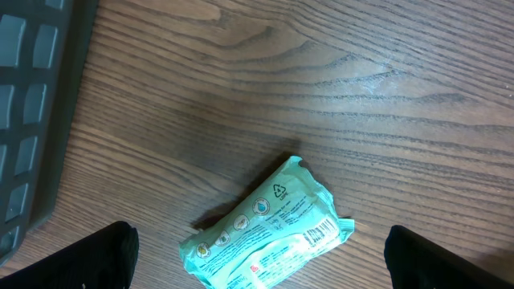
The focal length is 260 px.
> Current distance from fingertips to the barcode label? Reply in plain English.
The gap from the gripper tips to the barcode label is around 11.8 centimeters.
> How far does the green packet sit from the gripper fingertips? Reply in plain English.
The separation between the fingertips and the green packet measures 10.3 centimeters.
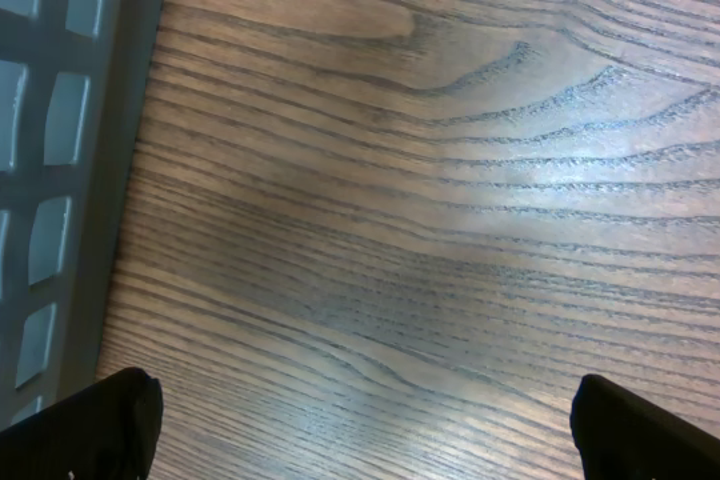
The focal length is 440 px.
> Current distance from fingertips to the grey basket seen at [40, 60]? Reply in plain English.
The gap from the gripper tips to the grey basket is around 10.9 centimeters.
